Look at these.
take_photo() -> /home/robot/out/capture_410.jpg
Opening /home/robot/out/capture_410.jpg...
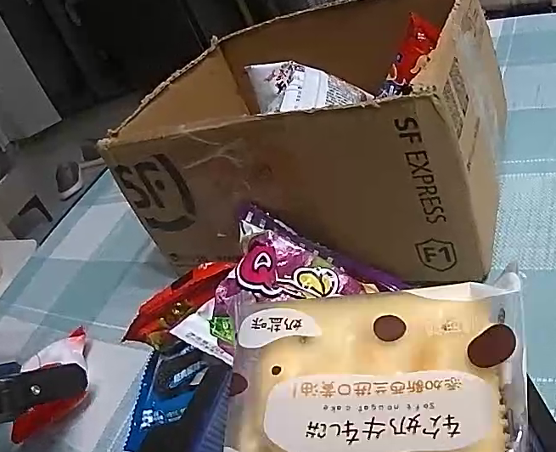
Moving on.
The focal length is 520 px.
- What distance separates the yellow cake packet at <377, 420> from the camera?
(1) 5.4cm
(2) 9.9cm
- (2) 9.9cm
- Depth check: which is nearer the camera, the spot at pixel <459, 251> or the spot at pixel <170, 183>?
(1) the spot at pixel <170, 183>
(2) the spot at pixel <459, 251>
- (2) the spot at pixel <459, 251>
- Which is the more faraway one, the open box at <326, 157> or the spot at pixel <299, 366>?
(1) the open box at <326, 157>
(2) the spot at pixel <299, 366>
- (1) the open box at <326, 157>
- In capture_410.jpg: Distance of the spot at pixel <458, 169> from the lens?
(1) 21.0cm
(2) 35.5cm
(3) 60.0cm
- (1) 21.0cm
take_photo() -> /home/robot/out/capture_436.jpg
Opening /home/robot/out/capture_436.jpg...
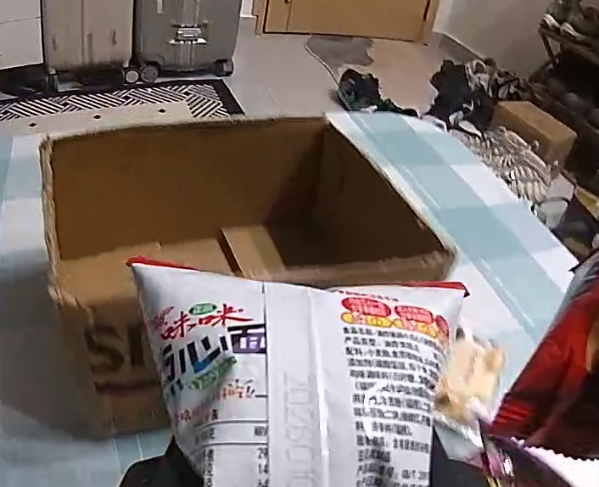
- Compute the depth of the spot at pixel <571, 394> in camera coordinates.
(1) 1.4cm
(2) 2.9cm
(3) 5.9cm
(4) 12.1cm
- (4) 12.1cm
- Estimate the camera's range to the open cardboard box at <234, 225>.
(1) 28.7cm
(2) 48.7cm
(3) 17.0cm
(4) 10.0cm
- (2) 48.7cm
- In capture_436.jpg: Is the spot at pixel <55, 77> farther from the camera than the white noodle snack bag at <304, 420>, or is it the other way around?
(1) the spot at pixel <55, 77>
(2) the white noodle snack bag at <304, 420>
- (1) the spot at pixel <55, 77>
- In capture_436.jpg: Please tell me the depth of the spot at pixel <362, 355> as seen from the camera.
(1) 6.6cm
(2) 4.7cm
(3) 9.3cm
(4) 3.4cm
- (3) 9.3cm
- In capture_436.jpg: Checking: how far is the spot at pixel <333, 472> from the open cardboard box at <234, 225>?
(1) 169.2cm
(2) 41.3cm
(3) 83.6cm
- (2) 41.3cm
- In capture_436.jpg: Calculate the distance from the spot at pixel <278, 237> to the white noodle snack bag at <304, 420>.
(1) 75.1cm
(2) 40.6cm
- (2) 40.6cm
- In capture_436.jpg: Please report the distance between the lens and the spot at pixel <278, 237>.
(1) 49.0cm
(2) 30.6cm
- (1) 49.0cm
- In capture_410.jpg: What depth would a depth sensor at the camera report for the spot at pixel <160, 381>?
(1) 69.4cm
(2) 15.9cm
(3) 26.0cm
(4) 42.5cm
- (3) 26.0cm
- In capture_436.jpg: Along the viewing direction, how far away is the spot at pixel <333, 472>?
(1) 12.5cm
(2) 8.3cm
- (2) 8.3cm
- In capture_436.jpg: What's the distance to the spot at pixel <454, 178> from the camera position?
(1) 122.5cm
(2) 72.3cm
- (2) 72.3cm
